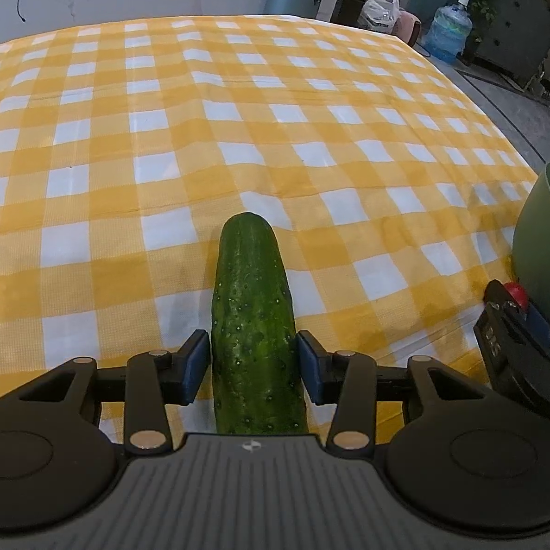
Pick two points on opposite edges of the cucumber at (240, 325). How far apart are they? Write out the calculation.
True span ≈ 3.5 cm
Edges: (210, 328), (295, 322)
Span in pixels = sqrt((295 - 210)^2 + (328 - 322)^2) = 85 px
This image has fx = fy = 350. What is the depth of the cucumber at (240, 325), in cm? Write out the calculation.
Depth = focal length * true span / span in pixels = 350 * 3.5 / 85 = 14.4 cm
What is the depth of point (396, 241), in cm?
23.3
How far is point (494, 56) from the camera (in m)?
1.93
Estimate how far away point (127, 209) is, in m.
0.21
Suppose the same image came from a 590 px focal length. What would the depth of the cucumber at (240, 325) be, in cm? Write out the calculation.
Depth = focal length * true span / span in pixels = 590 * 3.5 / 85 = 24.3 cm
